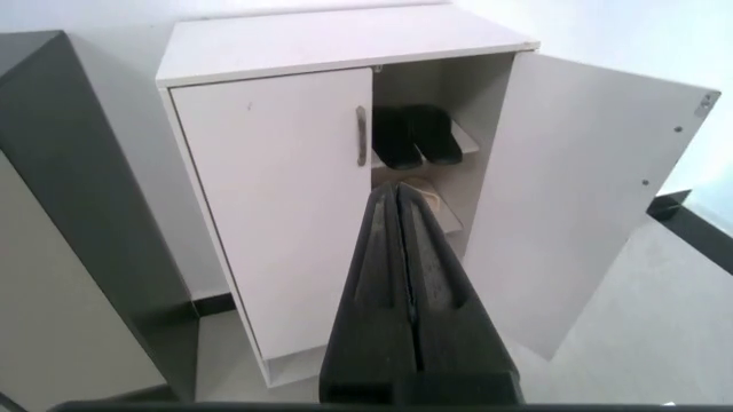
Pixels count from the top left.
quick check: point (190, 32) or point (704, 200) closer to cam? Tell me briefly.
Point (190, 32) is nearer.
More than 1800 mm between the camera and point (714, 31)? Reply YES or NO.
NO
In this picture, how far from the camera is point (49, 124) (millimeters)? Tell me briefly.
Around 517 mm.
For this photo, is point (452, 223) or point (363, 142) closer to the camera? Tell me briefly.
The nearer one is point (363, 142).
